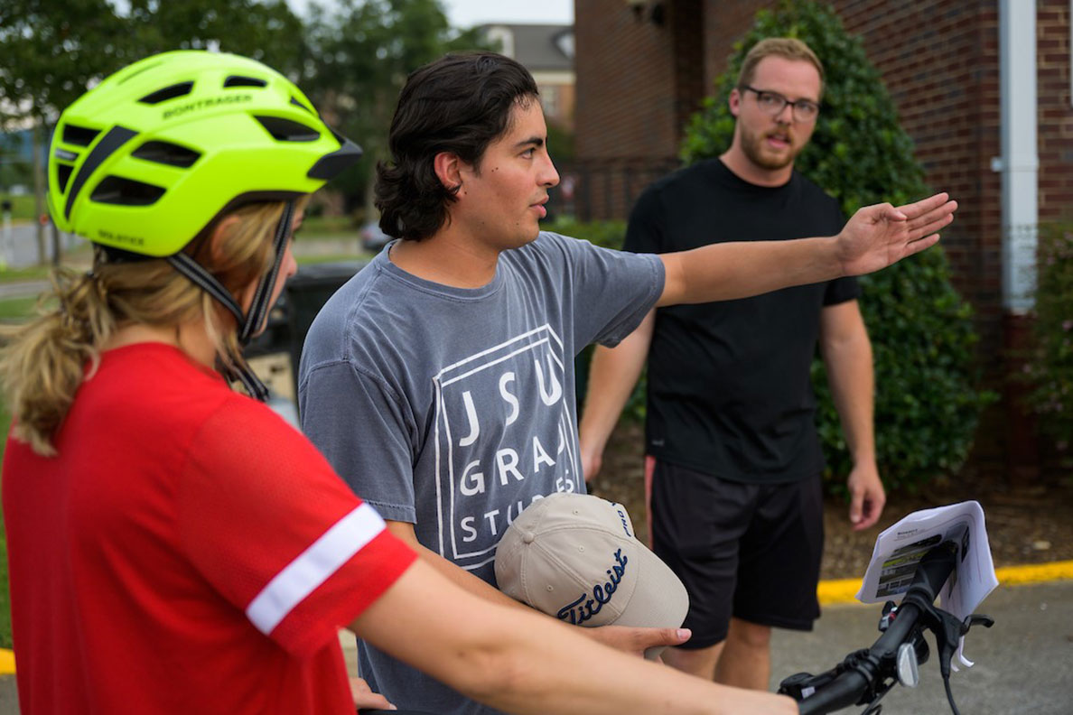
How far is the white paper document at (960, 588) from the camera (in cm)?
193.4
